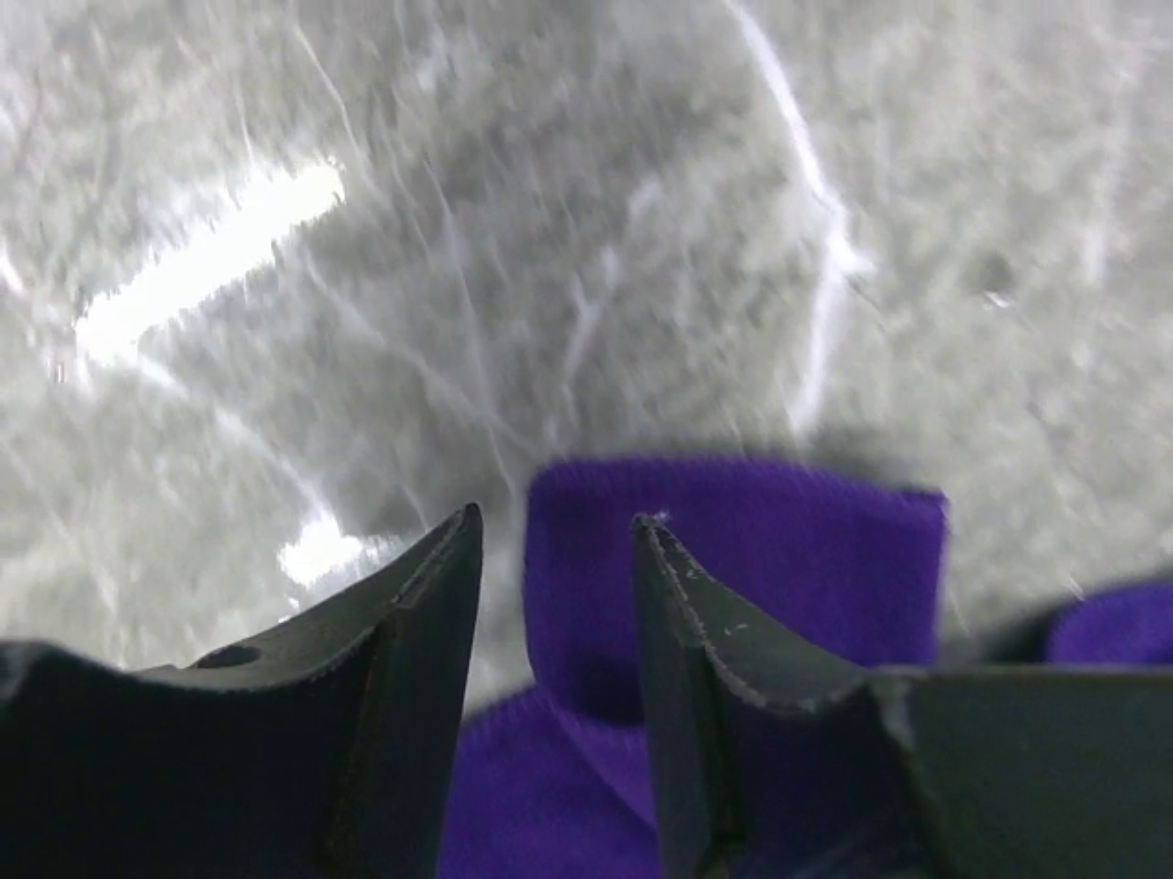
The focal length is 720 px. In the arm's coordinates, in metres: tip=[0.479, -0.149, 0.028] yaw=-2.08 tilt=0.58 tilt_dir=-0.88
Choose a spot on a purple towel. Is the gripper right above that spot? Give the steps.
Purple towel: pixel (833, 553)
Going straight down, the gripper lands at: (547, 510)
Error right in the picture ≈ 0.065 m
Error up in the picture ≈ -0.013 m
Picture right, in the arm's axes = (cos(yaw), sin(yaw)) = (cos(-2.08), sin(-2.08)) = (-0.487, -0.873)
Picture up, in the arm's axes = (-sin(yaw), cos(yaw)) = (0.873, -0.487)
Move = error right × picture right + error up × picture up = 0.065 × (-0.487, -0.873) + (-0.013) × (0.873, -0.487) = (-0.043, -0.050) m
Target = tip + move = (0.479, -0.149) + (-0.043, -0.050) = (0.436, -0.199) m
Distance to move = √((-0.043)² + (-0.050)²) = 0.066 m
Lined up (within 0.02 m)? 0.066 ≥ 0.02, so no
